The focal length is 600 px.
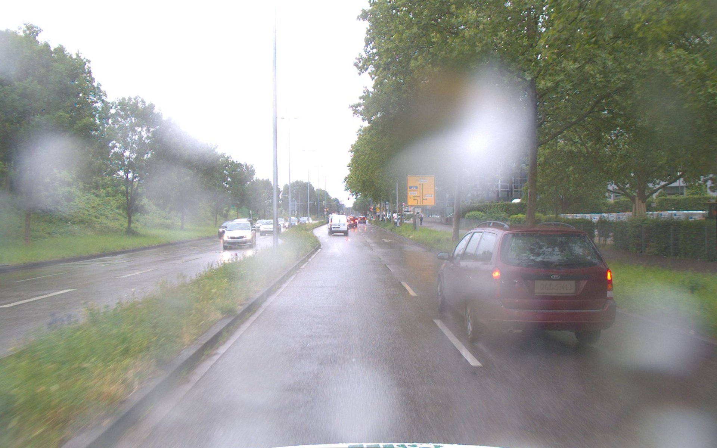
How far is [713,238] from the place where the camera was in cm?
2295

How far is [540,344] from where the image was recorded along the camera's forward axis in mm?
6495

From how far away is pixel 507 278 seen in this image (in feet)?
21.7

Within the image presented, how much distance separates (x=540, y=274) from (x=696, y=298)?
5.47 metres

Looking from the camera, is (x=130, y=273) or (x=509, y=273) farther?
(x=130, y=273)

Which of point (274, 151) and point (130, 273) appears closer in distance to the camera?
point (130, 273)

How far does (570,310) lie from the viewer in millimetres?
6555

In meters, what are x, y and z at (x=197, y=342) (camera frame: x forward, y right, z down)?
(6.68, -1.85, 1.29)

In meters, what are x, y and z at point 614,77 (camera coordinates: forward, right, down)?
(18.06, 7.48, -4.07)

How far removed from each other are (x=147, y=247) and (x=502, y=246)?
34.2 metres

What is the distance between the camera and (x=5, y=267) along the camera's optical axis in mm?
21984

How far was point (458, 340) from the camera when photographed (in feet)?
25.2

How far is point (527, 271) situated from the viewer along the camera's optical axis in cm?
658

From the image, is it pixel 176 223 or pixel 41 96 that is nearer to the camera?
pixel 41 96

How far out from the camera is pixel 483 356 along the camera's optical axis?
667cm

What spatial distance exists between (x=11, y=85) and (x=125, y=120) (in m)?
15.8

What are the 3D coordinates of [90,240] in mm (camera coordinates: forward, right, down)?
(37288, -16966, 1223)

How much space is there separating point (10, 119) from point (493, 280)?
97.6ft

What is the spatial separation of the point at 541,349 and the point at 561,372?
306mm

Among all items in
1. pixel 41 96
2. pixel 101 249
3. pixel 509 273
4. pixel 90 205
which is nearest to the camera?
pixel 509 273

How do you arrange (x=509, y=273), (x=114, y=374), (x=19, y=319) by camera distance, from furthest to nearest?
(x=19, y=319)
(x=509, y=273)
(x=114, y=374)

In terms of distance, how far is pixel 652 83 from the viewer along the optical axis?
56.4 feet

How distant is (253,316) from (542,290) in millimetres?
4717
